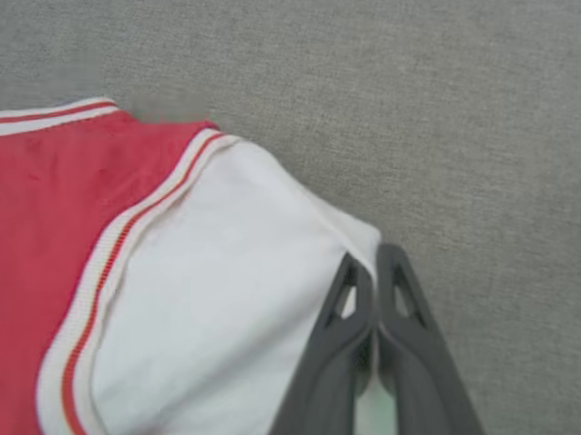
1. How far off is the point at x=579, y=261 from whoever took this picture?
From where the picture was taken, the point at x=579, y=261 is about 6.9 inches away.
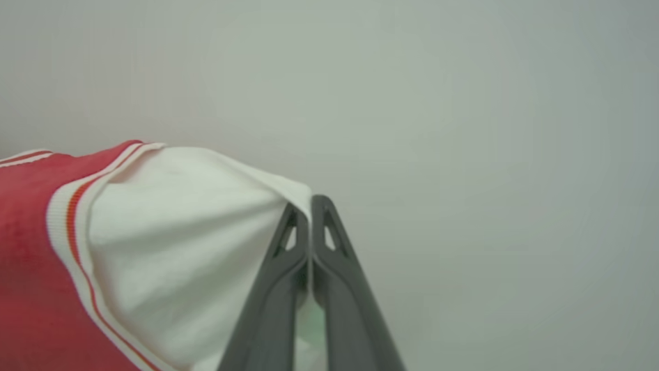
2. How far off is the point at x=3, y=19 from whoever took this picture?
From where the picture was taken, the point at x=3, y=19 is about 7.3 inches away.
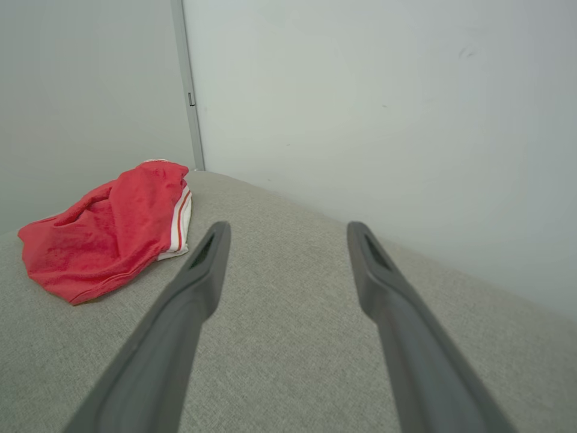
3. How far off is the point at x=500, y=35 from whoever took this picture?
From where the picture was taken, the point at x=500, y=35 is about 15.0 inches away.
